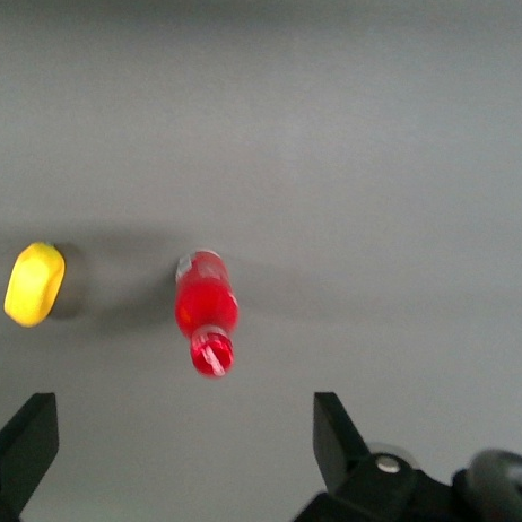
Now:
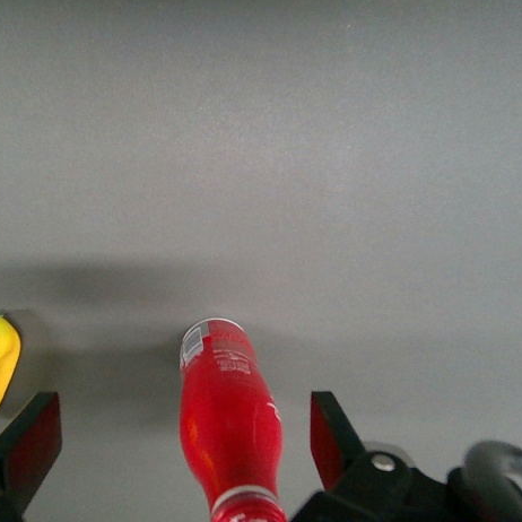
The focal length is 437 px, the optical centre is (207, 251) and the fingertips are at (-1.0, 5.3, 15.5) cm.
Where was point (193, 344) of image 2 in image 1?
[185, 265]
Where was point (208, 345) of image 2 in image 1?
[194, 265]
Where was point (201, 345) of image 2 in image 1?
[190, 265]
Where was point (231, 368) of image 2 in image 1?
[208, 276]
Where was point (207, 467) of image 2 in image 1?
[188, 322]
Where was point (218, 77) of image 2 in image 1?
[200, 76]
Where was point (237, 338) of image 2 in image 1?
[215, 260]
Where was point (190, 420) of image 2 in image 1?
[180, 304]
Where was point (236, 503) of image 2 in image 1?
[203, 332]
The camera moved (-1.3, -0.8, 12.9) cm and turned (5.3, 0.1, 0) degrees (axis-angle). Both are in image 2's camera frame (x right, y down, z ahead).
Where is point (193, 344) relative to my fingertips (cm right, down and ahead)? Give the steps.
In image 1: (185, 265)
Lens distortion: small
Corrected for the turn = (185, 265) rotated by (-5.3, -0.1, 0) degrees = (184, 306)
Shift in y = 306 - 344 = -38 px
Pixels from centre = 306 - 251 = 55 px
Depth = (focal length * move down - pixels from centre * move ahead) / shift = (437 * (-0.8) - 55 * 12.9) / (-38) = (-349.6 - 709.5) / (-38) = -1059.1 / (-38) = 27.9 cm
Right of the camera = (x - centre x) * depth / focal length = (193 - 207) * 27.9 / 437 = -0.9 cm
Down from the camera = (y - centre y) * depth / focal length = (344 - 251) * 27.9 / 437 = 5.9 cm
Offset = (right, down, depth) - fingertips = (-0.9, 5.9, 27.9) - (-1.0, 5.3, 15.5) = (0.1, 0.6, 12.4) cm
Between the fingers? no
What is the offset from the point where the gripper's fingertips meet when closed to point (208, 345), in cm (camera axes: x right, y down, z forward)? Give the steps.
In image 1: (194, 265)
Lens distortion: small
Corrected for the turn = (194, 265) rotated by (-5.3, -0.1, 0) degrees = (193, 306)
Shift in y = 306 - 345 = -39 px
Pixels from centre = 306 - 251 = 55 px
Depth = (focal length * move down - pixels from centre * move ahead) / shift = (437 * (-0.8) - 55 * 12.9) / (-39) = (-349.6 - 709.5) / (-39) = -1059.1 / (-39) = 27.2 cm
Right of the camera = (x - centre x) * depth / focal length = (208 - 207) * 27.2 / 437 = 0.1 cm
Down from the camera = (y - centre y) * depth / focal length = (345 - 251) * 27.2 / 437 = 5.9 cm
Offset = (right, down, depth) - fingertips = (0.1, 5.9, 27.2) - (-1.0, 5.3, 15.5) = (1.1, 0.6, 11.7) cm
Between the fingers? no
